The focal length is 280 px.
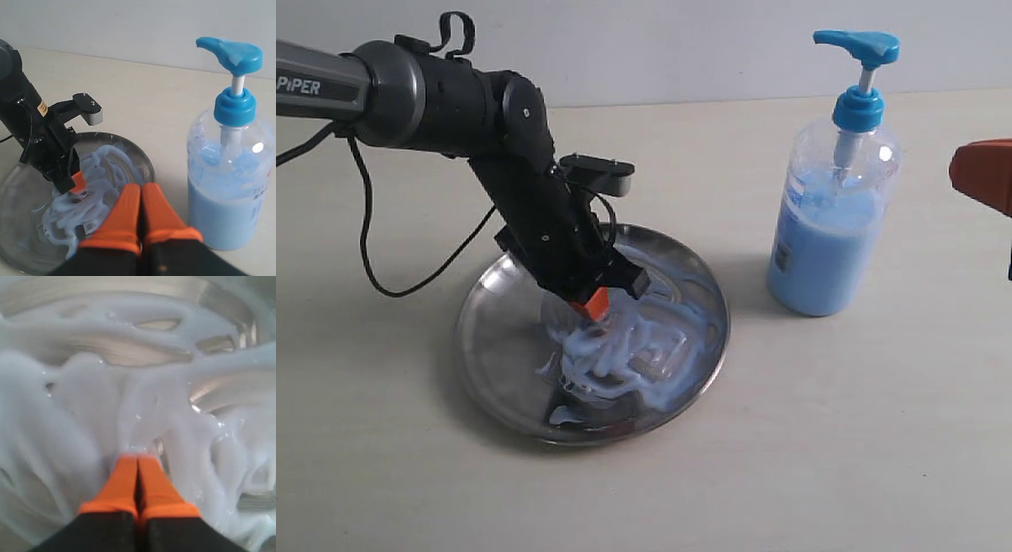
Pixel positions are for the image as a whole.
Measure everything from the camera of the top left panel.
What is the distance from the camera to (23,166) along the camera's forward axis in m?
0.493

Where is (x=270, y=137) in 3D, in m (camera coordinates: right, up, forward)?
(0.123, 0.001, 0.265)

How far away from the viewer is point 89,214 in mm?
420

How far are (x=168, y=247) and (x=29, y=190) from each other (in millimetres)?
435

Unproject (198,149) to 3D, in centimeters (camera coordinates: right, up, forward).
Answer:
(5.9, -1.2, 28.1)

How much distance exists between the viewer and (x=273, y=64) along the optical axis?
0.581 meters

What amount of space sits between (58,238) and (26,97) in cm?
19.9

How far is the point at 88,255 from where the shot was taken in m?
0.070

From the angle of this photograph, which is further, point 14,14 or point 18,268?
point 14,14

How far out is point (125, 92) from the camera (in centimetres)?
64.2

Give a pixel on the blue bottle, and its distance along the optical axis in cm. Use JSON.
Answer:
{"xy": [230, 190], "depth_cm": 27.9}

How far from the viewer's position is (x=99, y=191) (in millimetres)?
448

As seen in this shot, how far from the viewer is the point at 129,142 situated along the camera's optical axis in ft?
1.650

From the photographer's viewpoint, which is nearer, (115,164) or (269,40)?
(115,164)

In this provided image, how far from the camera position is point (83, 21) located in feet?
2.330

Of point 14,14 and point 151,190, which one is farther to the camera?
point 14,14

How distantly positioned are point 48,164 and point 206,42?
9.96 inches

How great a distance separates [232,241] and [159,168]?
165mm
